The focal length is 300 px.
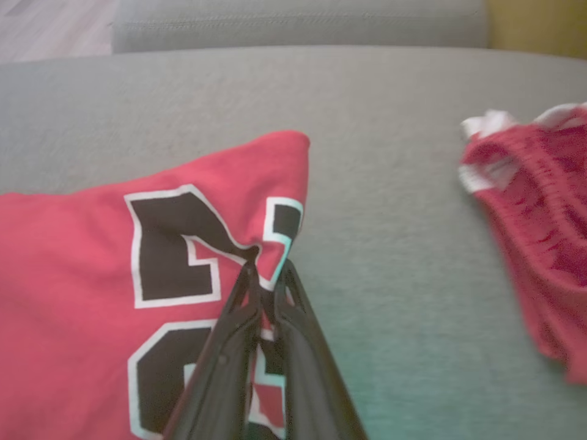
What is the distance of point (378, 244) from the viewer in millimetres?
164

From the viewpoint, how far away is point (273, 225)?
0.310 feet

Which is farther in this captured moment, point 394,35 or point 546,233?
point 394,35

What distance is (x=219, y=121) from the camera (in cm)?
21.5

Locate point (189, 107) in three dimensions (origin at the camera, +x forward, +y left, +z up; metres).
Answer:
(0.225, 0.078, 0.084)

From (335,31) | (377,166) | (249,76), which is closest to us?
(377,166)

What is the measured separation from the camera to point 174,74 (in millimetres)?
259

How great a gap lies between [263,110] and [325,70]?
7.6cm

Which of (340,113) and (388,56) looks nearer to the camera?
(340,113)

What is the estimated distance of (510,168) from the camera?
0.583ft

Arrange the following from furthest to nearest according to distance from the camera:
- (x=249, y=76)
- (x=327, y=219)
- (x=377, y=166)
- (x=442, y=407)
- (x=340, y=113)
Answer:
(x=249, y=76), (x=340, y=113), (x=377, y=166), (x=327, y=219), (x=442, y=407)

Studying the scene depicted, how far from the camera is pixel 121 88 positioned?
244 mm

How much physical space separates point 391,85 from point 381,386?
217mm

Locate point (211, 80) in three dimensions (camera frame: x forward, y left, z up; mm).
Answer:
(249, 67, 114)

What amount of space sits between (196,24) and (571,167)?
43.2 centimetres

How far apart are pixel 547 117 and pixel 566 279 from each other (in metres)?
0.088

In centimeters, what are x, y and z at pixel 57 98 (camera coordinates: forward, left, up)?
(23.6, 19.6, 10.2)

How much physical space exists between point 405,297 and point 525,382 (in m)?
0.061

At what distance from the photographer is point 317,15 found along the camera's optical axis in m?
0.403

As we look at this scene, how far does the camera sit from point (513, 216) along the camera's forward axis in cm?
15.9

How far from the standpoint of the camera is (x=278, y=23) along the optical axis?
40.5 cm

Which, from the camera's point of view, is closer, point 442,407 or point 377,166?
point 442,407

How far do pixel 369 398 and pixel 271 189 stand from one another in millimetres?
98
